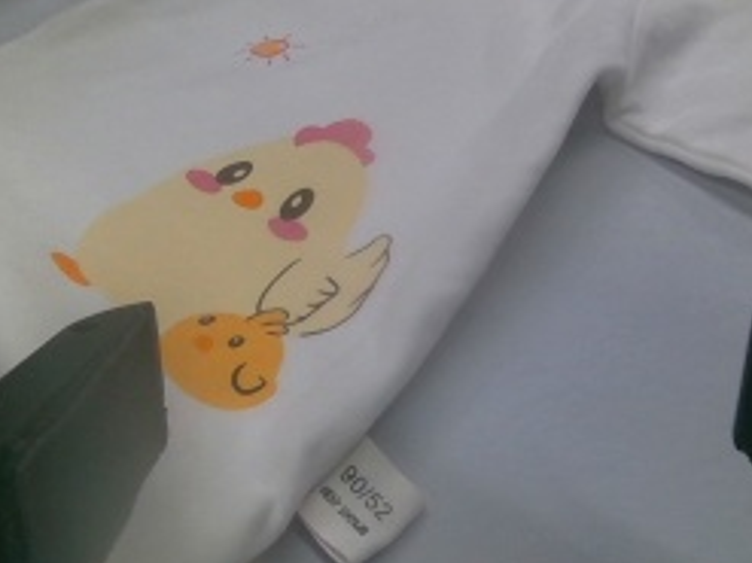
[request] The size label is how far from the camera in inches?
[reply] Around 5.7 inches
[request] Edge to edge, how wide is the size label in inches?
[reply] Around 0.9 inches
